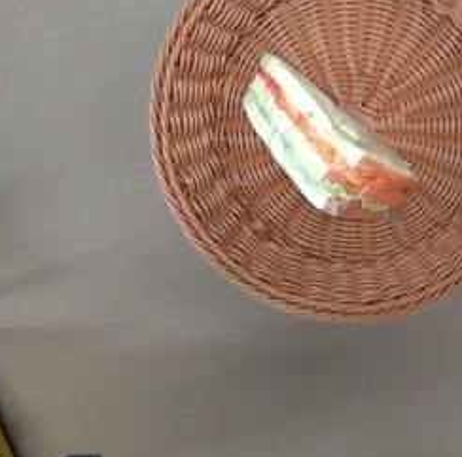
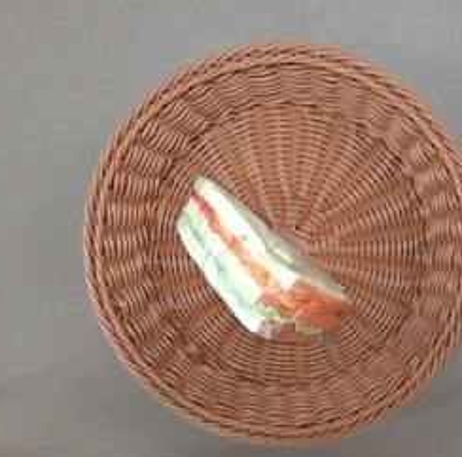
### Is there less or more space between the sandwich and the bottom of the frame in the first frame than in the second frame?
more

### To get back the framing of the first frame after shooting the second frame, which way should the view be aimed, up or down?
down

